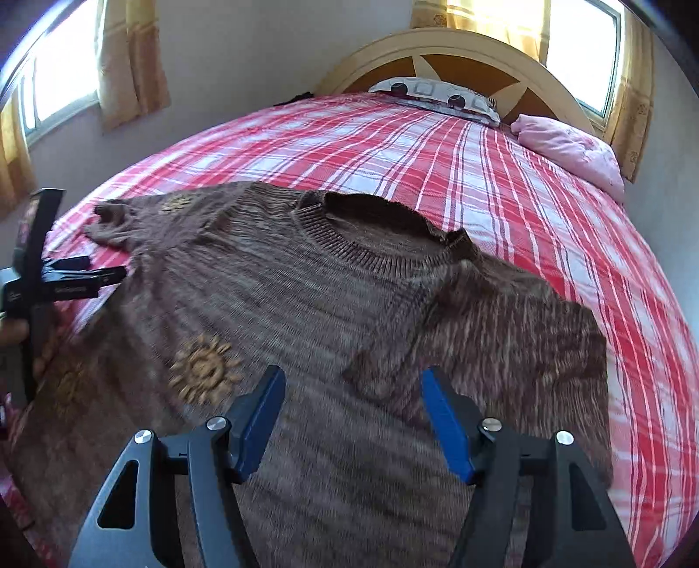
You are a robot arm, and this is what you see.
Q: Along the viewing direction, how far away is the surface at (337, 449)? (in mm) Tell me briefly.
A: The surface at (337, 449) appears at a camera distance of 130 mm.
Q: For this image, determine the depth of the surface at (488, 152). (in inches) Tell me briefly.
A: Along the camera's viewing axis, the surface at (488, 152) is 22.7 in out.
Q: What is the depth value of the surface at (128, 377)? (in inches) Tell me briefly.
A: The z-distance from the camera to the surface at (128, 377) is 5.6 in.
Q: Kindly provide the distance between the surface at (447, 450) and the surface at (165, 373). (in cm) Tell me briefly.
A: Between the surface at (447, 450) and the surface at (165, 373), the distance is 18.0 cm.
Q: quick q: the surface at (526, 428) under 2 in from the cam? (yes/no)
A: No.
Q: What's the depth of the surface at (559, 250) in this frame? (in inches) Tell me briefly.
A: Measured from the camera, the surface at (559, 250) is 11.4 in away.
